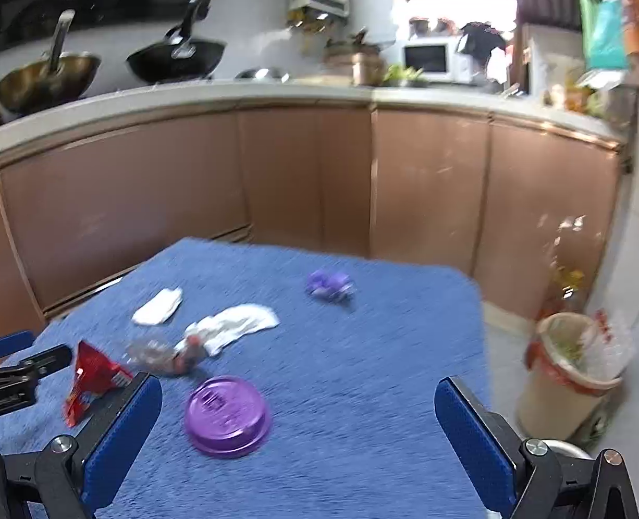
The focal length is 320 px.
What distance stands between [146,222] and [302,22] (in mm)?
1374

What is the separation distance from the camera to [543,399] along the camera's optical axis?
584 mm

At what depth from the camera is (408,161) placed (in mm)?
1096

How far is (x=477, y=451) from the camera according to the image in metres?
0.070

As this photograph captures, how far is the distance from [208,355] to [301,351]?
10.5 cm

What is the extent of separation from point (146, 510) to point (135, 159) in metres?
0.617

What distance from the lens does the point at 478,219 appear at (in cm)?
99.0

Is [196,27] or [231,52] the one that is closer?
[196,27]

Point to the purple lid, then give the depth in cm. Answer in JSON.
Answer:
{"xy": [228, 417], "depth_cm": 24.1}

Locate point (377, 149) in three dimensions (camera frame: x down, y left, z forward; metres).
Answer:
(-0.417, -0.223, 1.161)

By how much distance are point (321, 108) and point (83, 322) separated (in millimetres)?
857

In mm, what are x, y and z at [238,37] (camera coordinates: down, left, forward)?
(-1014, 342, 1169)

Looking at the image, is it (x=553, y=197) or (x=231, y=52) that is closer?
(x=553, y=197)

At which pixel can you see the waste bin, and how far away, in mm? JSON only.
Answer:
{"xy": [567, 372], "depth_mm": 503}

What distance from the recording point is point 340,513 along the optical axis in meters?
0.179

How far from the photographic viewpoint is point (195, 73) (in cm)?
81.0

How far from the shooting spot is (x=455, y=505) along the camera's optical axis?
6.84 inches

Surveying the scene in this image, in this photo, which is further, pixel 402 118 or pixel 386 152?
pixel 386 152

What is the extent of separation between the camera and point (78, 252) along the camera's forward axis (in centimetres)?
51.7
